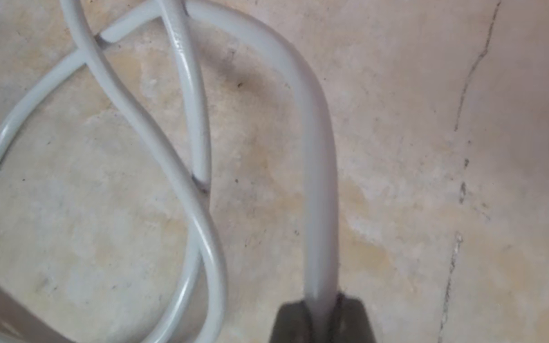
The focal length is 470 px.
Query: Estimate the distance from the camera to the surface at (x=485, y=135). Measure in inches. Roughly is fine.
Result: 8 inches
Query: The surface at (x=348, y=81): more than 10 inches from the lens or not?
Result: No
Query: distance from the surface at (x=258, y=271) to the surface at (x=134, y=52)? Measure in inches. Roughly is fine.
Result: 4 inches
Query: How far into the scene is the surface at (x=294, y=266), counting from the camera? Measure in inches. Roughly is fine.
Result: 8 inches
Query: I want to know how far the surface at (x=180, y=274) is from the camera. Measure in inches. Roughly is fine.
Result: 8 inches
Query: distance camera the surface at (x=138, y=99)
Measure in inches. Roughly is fine.
Result: 9 inches
